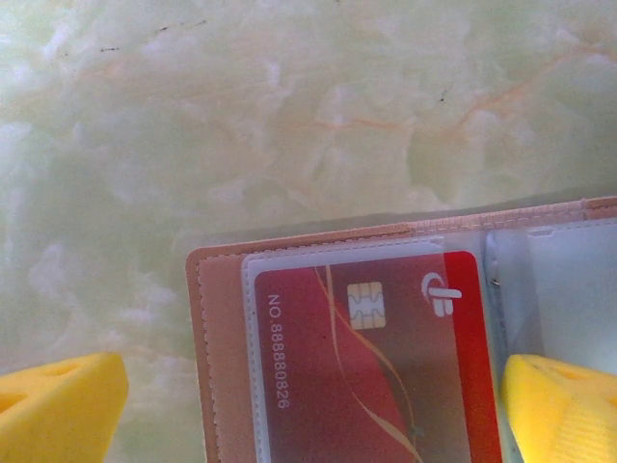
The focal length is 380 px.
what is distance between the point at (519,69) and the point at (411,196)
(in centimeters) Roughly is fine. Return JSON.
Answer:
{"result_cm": 5}
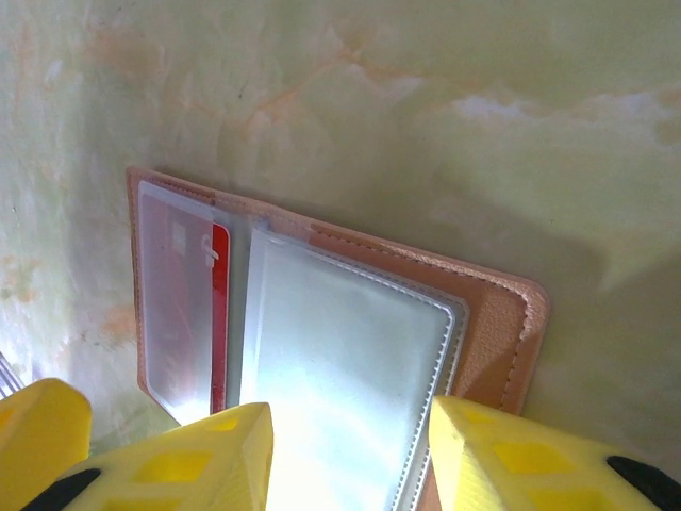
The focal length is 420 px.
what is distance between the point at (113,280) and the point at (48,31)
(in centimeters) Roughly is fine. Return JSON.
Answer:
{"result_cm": 13}
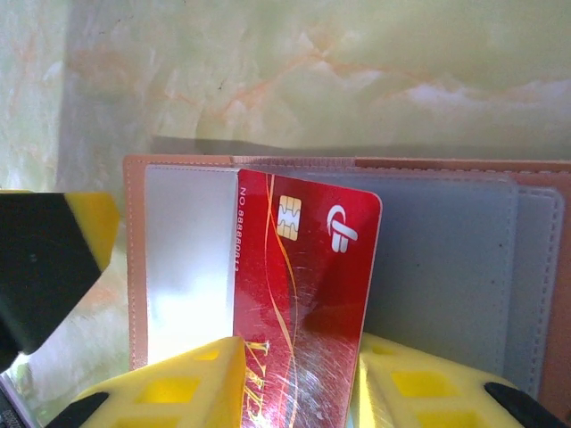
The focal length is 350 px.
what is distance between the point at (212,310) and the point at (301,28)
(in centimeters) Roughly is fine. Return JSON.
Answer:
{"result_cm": 10}
